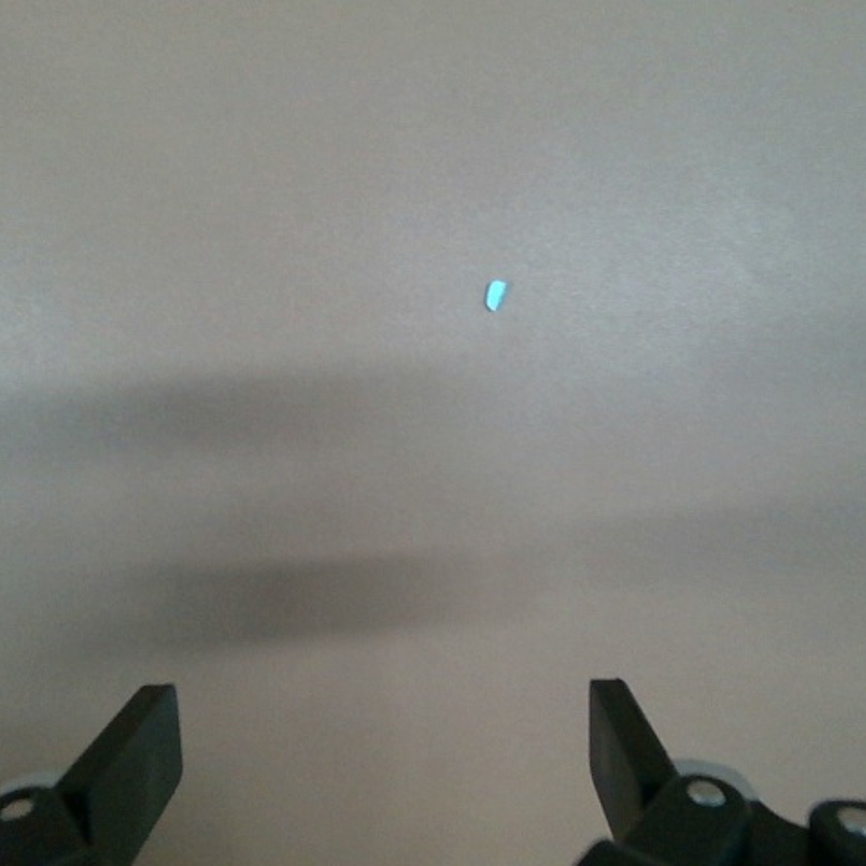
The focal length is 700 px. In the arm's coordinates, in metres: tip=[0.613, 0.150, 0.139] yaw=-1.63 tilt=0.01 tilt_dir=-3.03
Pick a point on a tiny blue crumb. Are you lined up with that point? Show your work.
Tiny blue crumb: pixel (497, 289)
Where the gripper would land: (402, 532)
Error right in the picture: about 0.040 m
Error up in the picture: about 0.103 m
Picture right, in the arm's axes = (cos(yaw), sin(yaw)) = (cos(-1.63), sin(-1.63)) = (-0.059, -0.998)
Picture up, in the arm's axes = (-sin(yaw), cos(yaw)) = (0.998, -0.059)
Move = error right * picture right + error up * picture up = 0.040 * (-0.059, -0.998) + 0.103 * (0.998, -0.059) = (0.100, -0.046) m
Target = tip + move = (0.613, 0.150) + (0.100, -0.046) = (0.713, 0.104) m
Length of the move = sqrt(0.100^2 + (-0.046)^2) = 0.110 m
Lined up (within 0.02 m)? 0.110 >= 0.02, so no
